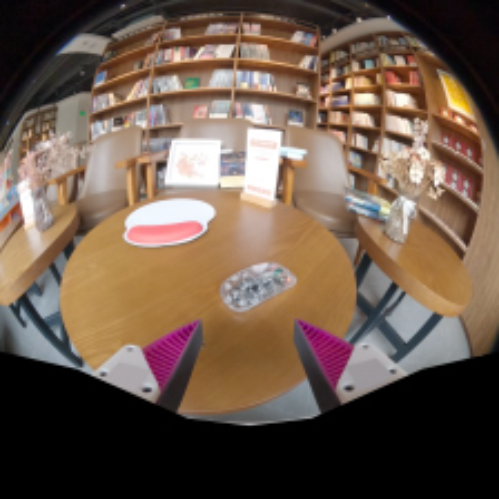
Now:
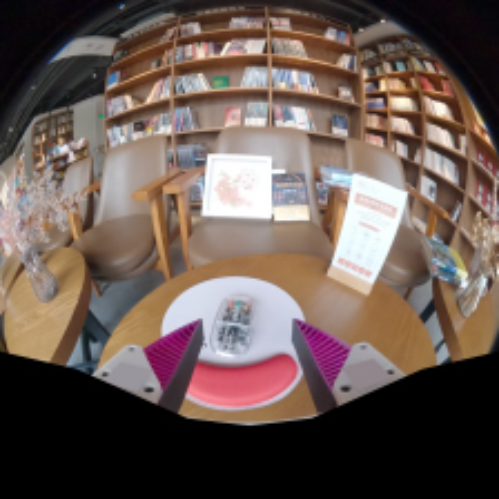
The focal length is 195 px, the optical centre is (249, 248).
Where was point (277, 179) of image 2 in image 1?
[224, 156]
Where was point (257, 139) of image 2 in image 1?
[211, 127]
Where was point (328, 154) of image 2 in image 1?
hidden
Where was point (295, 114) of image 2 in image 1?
[253, 110]
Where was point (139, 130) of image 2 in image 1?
[118, 125]
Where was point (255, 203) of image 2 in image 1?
[205, 175]
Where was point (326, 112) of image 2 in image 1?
[284, 108]
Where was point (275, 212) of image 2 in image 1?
[221, 181]
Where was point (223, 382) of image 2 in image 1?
[155, 229]
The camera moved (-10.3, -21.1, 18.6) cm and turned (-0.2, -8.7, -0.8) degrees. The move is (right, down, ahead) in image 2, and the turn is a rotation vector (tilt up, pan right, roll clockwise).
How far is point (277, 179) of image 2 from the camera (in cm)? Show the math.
Match in image 1: (224, 156)
Lens distortion: too large to triangulate
Depth by eye ~ 83.0 cm
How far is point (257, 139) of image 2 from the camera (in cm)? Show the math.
Match in image 1: (211, 127)
Lens distortion: too large to triangulate
Depth by eye ~ 84.6 cm
